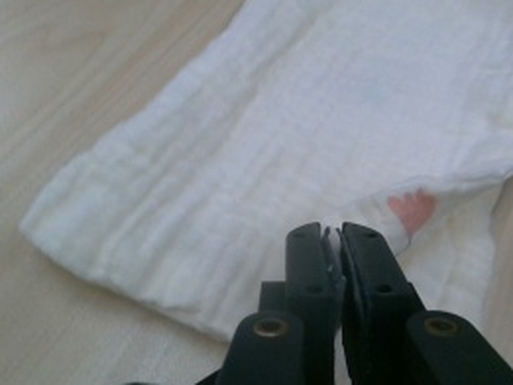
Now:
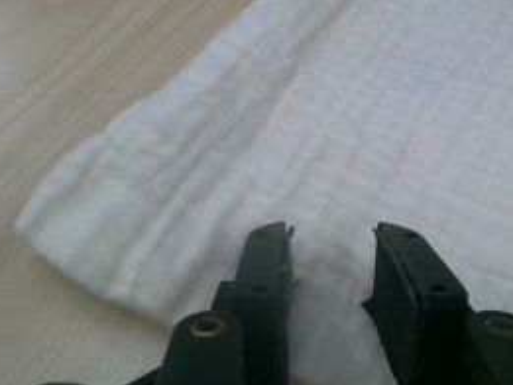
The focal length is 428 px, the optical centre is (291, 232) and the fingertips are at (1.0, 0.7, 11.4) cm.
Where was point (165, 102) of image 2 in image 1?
[140, 123]
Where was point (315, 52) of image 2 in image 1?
[274, 74]
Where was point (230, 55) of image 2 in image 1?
[196, 82]
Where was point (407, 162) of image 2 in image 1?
[351, 166]
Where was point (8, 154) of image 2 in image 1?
[17, 172]
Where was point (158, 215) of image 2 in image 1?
[131, 212]
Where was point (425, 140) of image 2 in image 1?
[367, 147]
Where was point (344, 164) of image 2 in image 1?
[295, 168]
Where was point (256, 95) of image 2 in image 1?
[219, 113]
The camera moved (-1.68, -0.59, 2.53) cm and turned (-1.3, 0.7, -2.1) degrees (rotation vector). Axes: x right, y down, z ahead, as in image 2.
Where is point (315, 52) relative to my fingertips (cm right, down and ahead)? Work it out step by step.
Same point in image 1: (274, 74)
Lens distortion: small
Corrected for the turn = (274, 74) rotated by (1.3, -0.7, 2.1) degrees = (275, 62)
Shift in x = 275 - 315 = -40 px
Pixels from centre = 275 - 291 = -16 px
Depth = (focal length * move right - pixels from centre * move ahead) / shift = (428 * (-1.68) - (-16) * 2.53) / (-40) = (-719.04 - (-40.48)) / (-40) = -678.56 / (-40) = 17.0 cm
Right of the camera = (x - centre x) * depth / focal length = (315 - 291) * 17.0 / 428 = 1.0 cm
Down from the camera = (y - centre y) * depth / focal length = (52 - 232) * 17.0 / 428 = -7.1 cm
Offset = (right, down, depth) - fingertips = (1.0, -7.1, 17.0) - (1.0, 0.7, 11.4) = (0.0, -7.8, 5.6) cm
Between the fingers? no
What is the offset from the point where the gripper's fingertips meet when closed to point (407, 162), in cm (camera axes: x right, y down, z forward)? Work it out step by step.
Same point in image 1: (351, 166)
Lens distortion: small
Corrected for the turn = (351, 166) rotated by (1.3, -0.7, 2.1) degrees = (348, 158)
Shift in x = 348 - 407 = -59 px
Pixels from centre = 348 - 291 = 57 px
Depth = (focal length * move right - pixels from centre * move ahead) / shift = (428 * (-1.68) - 57 * 2.53) / (-59) = (-719.04 - 144.21) / (-59) = -863.25 / (-59) = 14.6 cm
Right of the camera = (x - centre x) * depth / focal length = (407 - 291) * 14.6 / 428 = 4.0 cm
Down from the camera = (y - centre y) * depth / focal length = (162 - 232) * 14.6 / 428 = -2.4 cm
Offset = (right, down, depth) - fingertips = (4.0, -2.4, 14.6) - (1.0, 0.7, 11.4) = (3.0, -3.1, 3.2) cm
Between the fingers? no
